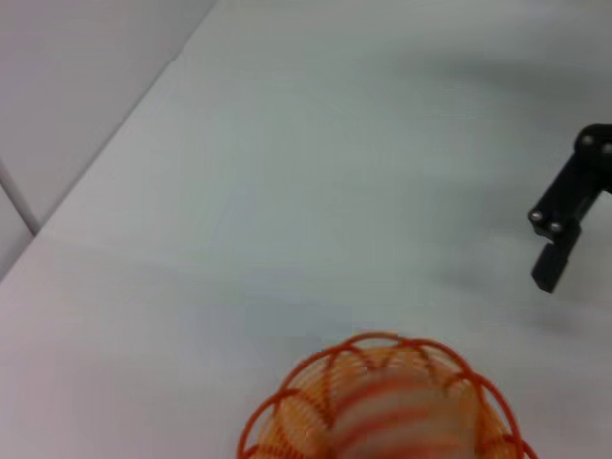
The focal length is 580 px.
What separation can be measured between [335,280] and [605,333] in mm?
158

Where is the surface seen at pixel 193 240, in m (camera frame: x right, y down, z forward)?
(-0.075, 0.006, 0.412)

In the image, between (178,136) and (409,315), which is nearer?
(409,315)

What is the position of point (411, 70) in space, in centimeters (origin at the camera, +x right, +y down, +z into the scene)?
(10.1, -14.6, 52.8)

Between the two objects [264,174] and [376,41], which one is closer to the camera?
[264,174]

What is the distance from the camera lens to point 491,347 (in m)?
0.332

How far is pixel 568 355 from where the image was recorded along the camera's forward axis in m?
0.325

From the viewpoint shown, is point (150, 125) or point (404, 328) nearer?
point (404, 328)

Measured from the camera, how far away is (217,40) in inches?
23.60

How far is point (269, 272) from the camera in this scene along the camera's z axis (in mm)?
386

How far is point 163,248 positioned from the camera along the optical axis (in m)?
0.410

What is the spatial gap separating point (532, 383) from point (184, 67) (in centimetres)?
42.4

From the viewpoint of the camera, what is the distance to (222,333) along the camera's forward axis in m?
0.357

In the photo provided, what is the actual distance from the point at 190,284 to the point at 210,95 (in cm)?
21.9

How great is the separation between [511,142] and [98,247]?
316 millimetres

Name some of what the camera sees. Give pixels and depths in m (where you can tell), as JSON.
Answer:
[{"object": "wall", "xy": [56, 86], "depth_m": 0.429}, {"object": "basket", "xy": [288, 396]}]

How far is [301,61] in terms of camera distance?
55.6cm

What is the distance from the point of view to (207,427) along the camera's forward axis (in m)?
0.317
